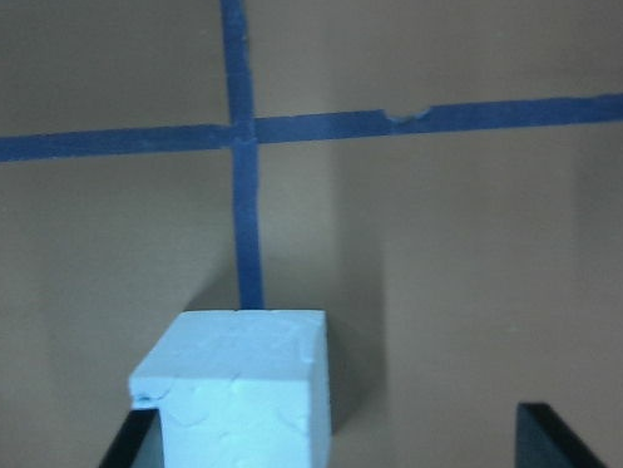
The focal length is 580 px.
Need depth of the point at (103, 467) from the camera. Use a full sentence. The photo places the point at (103, 467) at a depth of 11.8 cm.
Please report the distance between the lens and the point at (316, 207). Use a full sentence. The z-distance from the camera to the point at (316, 207) is 22.8 cm.
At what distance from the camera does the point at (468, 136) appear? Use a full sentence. The point at (468, 136) has a depth from the camera of 21.6 cm.
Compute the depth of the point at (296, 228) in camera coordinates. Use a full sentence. Looking through the camera, the point at (296, 228) is about 23.2 cm away.
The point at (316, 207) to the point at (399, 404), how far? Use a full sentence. The actual distance between the point at (316, 207) and the point at (399, 404) is close to 9.0 cm.
